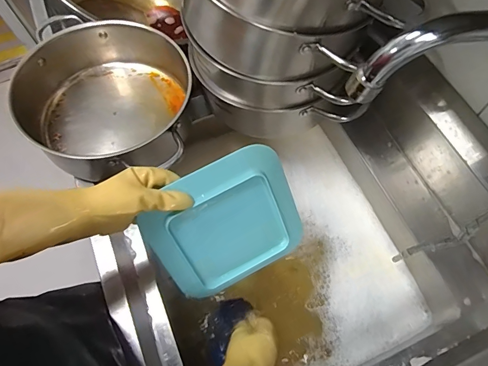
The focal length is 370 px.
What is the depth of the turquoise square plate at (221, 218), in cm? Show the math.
Opposite edges: (142, 239), (281, 162)
True span: about 23.0 cm
Span in pixels = sqrt((281 - 142)^2 + (239 - 162)^2) = 159 px
Distance from the camera = focal length * true span / span in pixels = 370 * 23.0 / 159 = 53.5 cm
